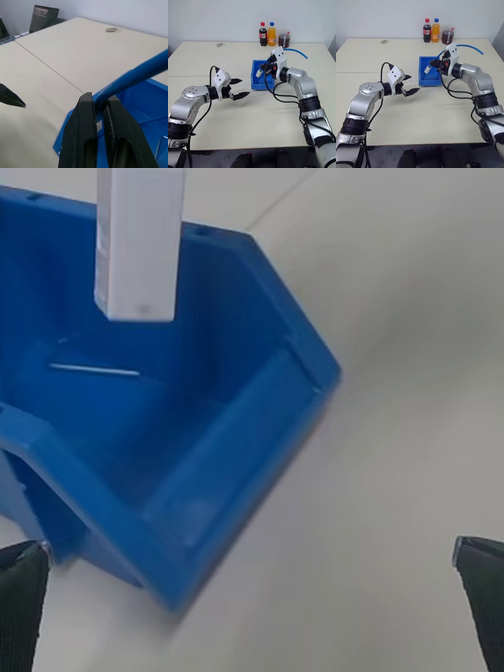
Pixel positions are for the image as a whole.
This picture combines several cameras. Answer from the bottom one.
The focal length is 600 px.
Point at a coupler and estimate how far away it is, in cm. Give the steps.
Pixel: (138, 232)
Opposite edges: (97, 229), (180, 231)
Size in pixels = √((180 - 97)² + (231 - 229)²) = 83 px
Physical size ≈ 2.6 cm
Depth = focal length · physical size / size in pixels = 600 · 2.6 / 83 = 18.8 cm
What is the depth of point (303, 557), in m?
0.224
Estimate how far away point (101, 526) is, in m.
0.172
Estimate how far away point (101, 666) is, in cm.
20.4
